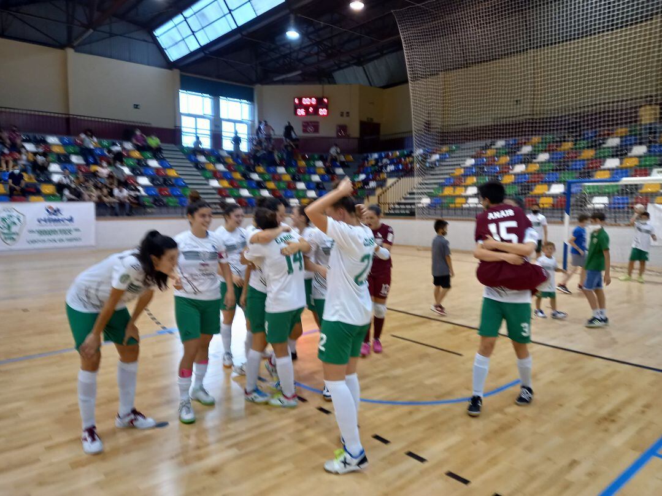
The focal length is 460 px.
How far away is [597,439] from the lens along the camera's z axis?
339 cm

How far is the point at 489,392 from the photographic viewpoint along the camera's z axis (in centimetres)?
424

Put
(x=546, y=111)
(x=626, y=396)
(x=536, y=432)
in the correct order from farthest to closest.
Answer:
1. (x=546, y=111)
2. (x=626, y=396)
3. (x=536, y=432)

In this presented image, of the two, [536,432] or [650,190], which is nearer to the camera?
[536,432]

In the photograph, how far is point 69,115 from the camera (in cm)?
2004

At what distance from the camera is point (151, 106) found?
73.3 ft

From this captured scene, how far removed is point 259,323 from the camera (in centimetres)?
395

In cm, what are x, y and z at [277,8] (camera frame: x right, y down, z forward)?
(-204, -918, 1758)

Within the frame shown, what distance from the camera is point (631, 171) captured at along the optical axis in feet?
44.5

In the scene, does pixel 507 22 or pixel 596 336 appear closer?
pixel 596 336

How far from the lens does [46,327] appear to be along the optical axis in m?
6.36

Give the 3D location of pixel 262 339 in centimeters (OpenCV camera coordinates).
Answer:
(-58, 78, 391)

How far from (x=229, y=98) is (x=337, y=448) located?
80.5 feet

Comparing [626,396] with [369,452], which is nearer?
[369,452]

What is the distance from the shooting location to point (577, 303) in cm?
804

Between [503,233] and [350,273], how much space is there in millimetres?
1395

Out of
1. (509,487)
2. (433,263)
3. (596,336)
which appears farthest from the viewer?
(433,263)

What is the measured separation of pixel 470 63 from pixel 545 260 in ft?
32.0

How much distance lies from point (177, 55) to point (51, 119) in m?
6.54

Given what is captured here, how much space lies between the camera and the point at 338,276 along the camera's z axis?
2934 mm

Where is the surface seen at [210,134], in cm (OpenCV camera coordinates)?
(-644, -608, 2462)

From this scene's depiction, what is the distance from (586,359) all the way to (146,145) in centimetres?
2002

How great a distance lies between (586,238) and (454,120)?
1145 centimetres
